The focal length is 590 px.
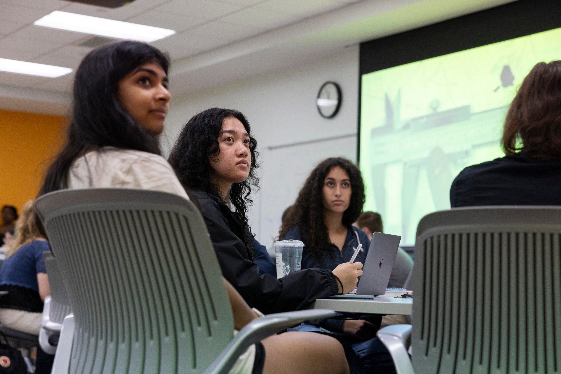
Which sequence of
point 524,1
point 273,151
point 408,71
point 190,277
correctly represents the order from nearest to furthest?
1. point 190,277
2. point 524,1
3. point 408,71
4. point 273,151

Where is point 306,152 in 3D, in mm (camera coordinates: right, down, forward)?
(308, -409, 6938)

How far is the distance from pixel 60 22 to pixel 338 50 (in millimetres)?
3000

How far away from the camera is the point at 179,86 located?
8320 millimetres

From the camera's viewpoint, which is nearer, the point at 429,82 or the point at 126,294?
the point at 126,294

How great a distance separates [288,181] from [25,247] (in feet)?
12.9

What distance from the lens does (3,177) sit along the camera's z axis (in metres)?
9.91

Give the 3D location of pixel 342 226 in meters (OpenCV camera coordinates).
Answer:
(0.35, 0.22, 3.31)

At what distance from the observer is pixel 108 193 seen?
1112 mm

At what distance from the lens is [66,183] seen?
1.34 metres

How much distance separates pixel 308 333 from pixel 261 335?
317 millimetres

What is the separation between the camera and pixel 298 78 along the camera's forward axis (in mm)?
7098

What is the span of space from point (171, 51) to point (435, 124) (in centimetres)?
335

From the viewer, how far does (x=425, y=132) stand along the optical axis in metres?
5.77

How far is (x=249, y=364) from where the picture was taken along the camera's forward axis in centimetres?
127

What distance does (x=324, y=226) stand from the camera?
3.17 meters

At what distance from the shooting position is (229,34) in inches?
257

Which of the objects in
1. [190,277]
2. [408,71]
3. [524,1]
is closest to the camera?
[190,277]

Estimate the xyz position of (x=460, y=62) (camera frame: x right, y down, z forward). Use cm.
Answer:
(168, -116, 549)

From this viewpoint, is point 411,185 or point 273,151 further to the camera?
point 273,151

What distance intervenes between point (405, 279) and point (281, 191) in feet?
13.2

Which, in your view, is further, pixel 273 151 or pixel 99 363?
pixel 273 151

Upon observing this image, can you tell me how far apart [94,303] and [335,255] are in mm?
1920
